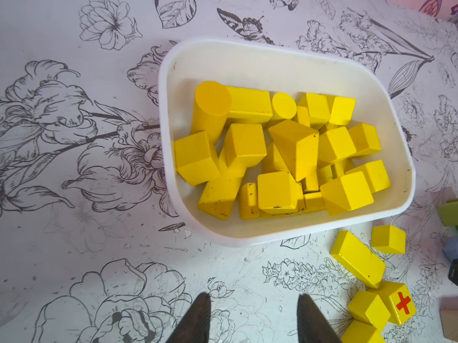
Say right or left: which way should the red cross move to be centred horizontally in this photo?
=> left
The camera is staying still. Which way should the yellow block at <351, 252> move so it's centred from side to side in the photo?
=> left
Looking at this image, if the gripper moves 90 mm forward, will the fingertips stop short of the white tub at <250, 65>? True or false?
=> true
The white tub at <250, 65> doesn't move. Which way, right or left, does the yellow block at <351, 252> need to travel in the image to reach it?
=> left
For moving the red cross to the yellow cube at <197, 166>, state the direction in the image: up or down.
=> up
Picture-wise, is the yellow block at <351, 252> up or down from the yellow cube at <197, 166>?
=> down
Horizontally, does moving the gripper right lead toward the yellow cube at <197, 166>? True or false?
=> false
